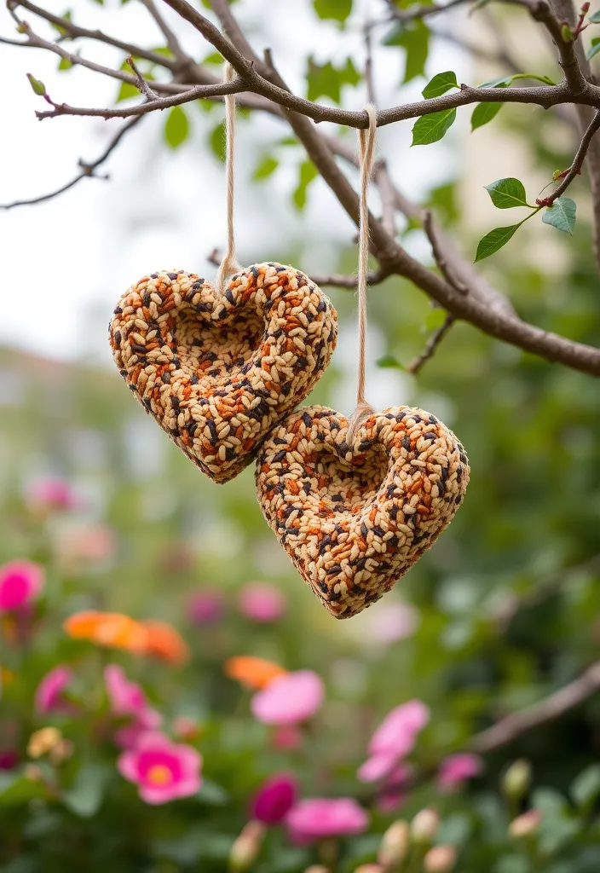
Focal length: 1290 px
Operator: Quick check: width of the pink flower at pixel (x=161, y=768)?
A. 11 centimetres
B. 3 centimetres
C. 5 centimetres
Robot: C
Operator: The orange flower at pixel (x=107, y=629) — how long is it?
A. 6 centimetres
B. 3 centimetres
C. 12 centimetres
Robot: A
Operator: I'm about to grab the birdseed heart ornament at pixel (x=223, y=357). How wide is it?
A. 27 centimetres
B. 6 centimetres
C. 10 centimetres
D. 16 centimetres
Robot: C
